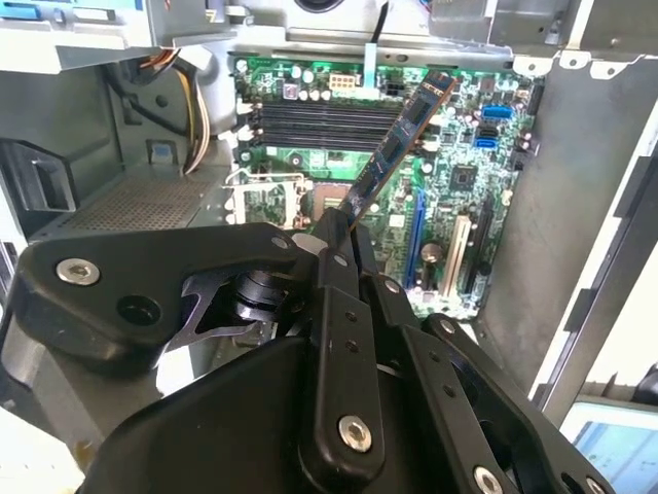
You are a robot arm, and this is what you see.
Q1. Depth ordering question: the green motherboard at 463,197 in front of the ram at 396,154 relative to the camera? Return a boolean.
A1. false

Q2. Find the depth of the spot at 207,328. [centimeters]
A2. about 9.9 centimetres

Q3. Tell me: the spot at 59,269 or the spot at 505,104, which is nearer the camera?
A3. the spot at 59,269

Q4. Depth comparison between the spot at 391,228 and the spot at 431,456: which is farther?
A4. the spot at 391,228

